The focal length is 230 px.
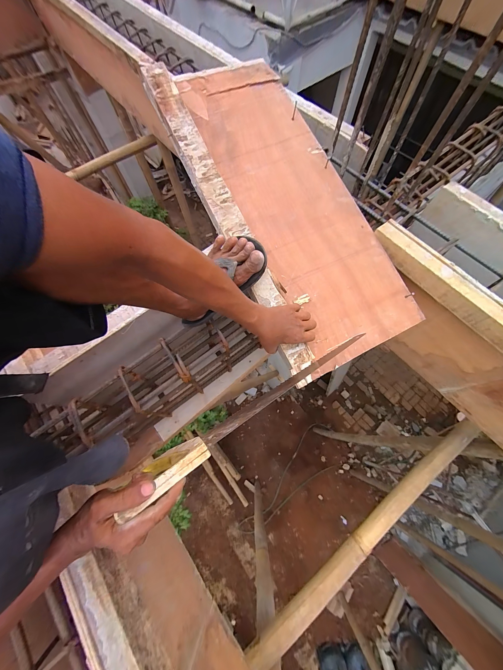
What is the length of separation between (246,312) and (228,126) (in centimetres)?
54.5

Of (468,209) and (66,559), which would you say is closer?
(66,559)

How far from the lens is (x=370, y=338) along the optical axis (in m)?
0.52

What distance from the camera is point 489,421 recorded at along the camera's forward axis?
26.46 inches

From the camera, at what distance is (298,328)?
439mm

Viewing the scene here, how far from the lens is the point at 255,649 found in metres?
0.67

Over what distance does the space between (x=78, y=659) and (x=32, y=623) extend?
0.23 metres

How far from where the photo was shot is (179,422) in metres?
0.68

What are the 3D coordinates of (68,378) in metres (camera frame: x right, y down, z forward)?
(-0.381, 0.090, 0.488)

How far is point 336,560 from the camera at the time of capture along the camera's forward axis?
75.2 cm

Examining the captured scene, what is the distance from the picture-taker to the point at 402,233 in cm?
56.1

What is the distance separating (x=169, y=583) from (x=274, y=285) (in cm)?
64.8

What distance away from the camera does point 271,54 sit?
1909 mm

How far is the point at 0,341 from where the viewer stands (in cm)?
23.6

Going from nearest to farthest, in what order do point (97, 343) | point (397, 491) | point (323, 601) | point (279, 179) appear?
point (97, 343)
point (279, 179)
point (323, 601)
point (397, 491)

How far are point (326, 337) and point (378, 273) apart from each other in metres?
0.20

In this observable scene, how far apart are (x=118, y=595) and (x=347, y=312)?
24.41 inches

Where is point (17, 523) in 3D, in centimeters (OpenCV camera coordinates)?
(-15.6, 12.5, 15.5)

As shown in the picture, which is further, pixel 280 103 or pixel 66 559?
pixel 280 103

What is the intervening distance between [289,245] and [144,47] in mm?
1370

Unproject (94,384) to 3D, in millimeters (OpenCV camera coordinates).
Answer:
(-375, 117, 558)

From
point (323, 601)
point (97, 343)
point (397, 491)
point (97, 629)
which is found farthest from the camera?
point (397, 491)
